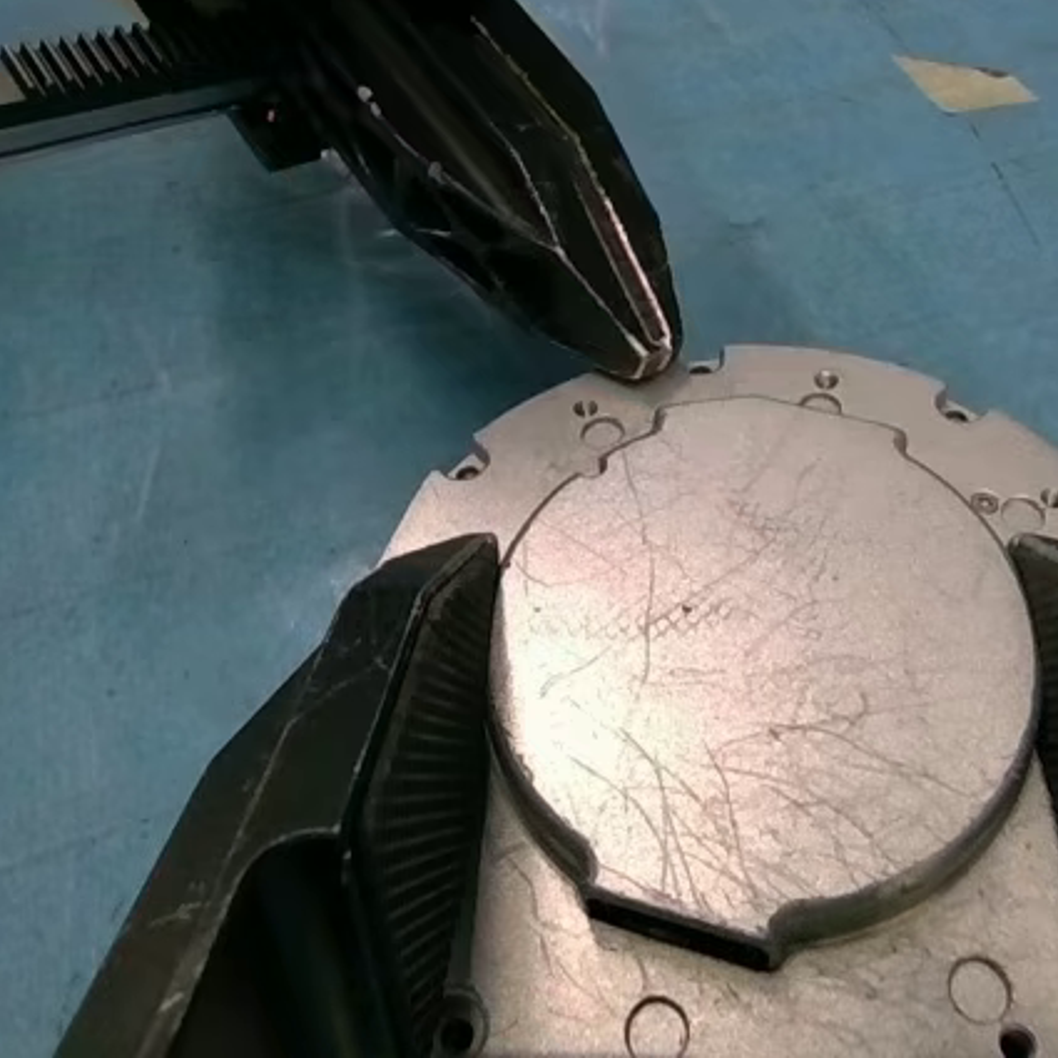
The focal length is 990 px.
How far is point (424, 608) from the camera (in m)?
0.08
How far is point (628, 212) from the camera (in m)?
0.12
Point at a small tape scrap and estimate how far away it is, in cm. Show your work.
Location: (964, 83)
Edges: (913, 82), (1031, 101)
Size in pixels = sqrt((1031 - 913)^2 + (101 - 82)^2) = 120 px
Real size: about 2.8 cm
Distance from the camera = focal length * real size / size in pixels = 990 * 2.8 / 120 = 23.1 cm
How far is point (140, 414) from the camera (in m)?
0.17
